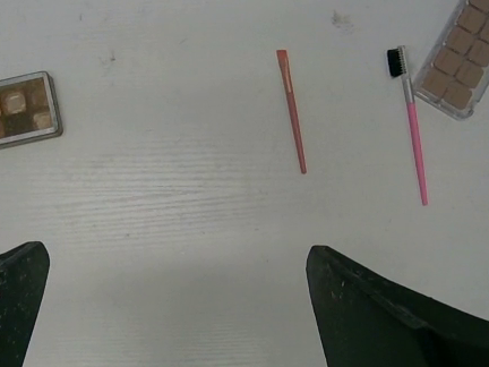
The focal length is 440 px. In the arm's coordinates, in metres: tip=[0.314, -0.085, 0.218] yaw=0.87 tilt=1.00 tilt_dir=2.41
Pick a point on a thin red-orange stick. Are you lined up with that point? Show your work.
Thin red-orange stick: pixel (282, 53)
Spot straight below the gripper: (175, 253)
Gap right in the image ≈ 0.087 m
Gap up in the image ≈ 0.162 m
Image right, in the arm's axes = (cos(yaw), sin(yaw)) = (cos(0.87), sin(0.87)) = (0.645, 0.764)
Image up, in the arm's axes = (-sin(yaw), cos(yaw)) = (-0.764, 0.645)
Move = gap right · image right + gap up · image up = 0.087 · (0.645, 0.764) + 0.162 · (-0.764, 0.645) = (-0.068, 0.171) m
Goal = tip + move = (0.314, -0.085) + (-0.068, 0.171) = (0.246, 0.086) m
Distance to move = √((-0.068)² + 0.171²) = 0.184 m
Lined up (within 0.02 m)? 0.184 ≥ 0.02, so no
